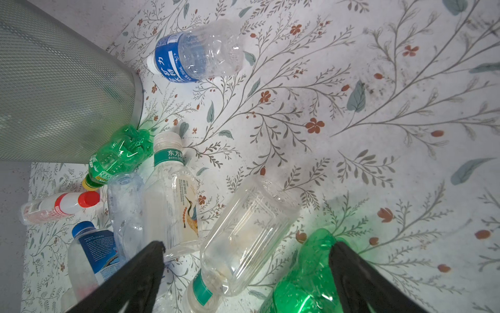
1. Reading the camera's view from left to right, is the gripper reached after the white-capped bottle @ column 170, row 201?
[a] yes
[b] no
[a] yes
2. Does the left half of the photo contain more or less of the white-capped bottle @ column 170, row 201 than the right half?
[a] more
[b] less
[a] more
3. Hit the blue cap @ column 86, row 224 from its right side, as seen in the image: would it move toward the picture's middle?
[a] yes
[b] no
[b] no
